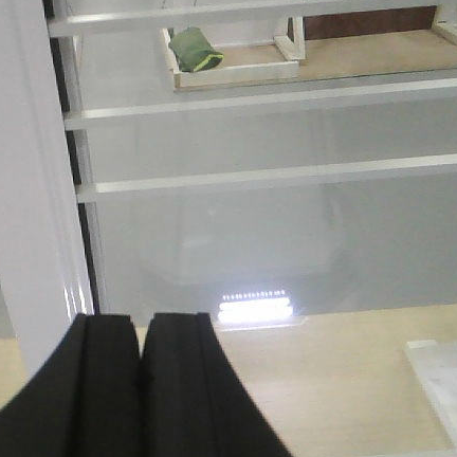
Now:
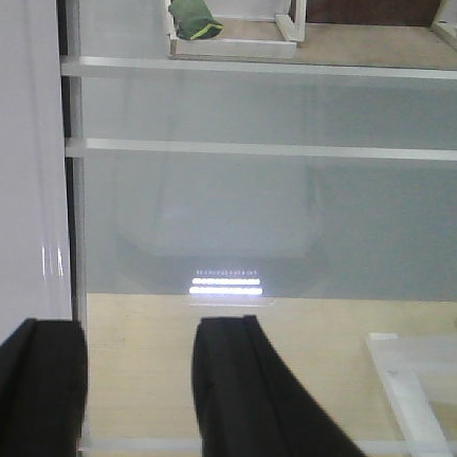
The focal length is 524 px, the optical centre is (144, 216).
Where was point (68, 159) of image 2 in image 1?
[80, 205]
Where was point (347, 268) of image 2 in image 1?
[373, 279]
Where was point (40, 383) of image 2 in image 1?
on the gripper
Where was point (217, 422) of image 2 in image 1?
on the gripper
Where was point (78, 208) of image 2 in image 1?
[98, 248]
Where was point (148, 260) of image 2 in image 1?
[172, 291]
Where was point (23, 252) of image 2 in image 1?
[49, 296]
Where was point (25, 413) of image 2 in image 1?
on the gripper
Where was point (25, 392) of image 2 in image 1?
on the gripper
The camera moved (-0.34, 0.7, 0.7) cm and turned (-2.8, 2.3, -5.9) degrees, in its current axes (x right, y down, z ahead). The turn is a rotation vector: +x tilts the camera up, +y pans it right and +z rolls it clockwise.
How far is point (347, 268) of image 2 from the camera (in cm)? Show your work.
In image 1: (373, 279)
Lens distortion: small
Without the rotation = (373, 279) rotated by (2.8, -2.3, 5.9) degrees = (341, 274)
Parallax in x = 341 - 347 = -6 px, too small to triangulate
Estimated depth ≈ 51.5 cm
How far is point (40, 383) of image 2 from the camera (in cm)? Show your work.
In image 1: it moves with the camera, so can't triangulate
Estimated depth ≈ 9.1 cm
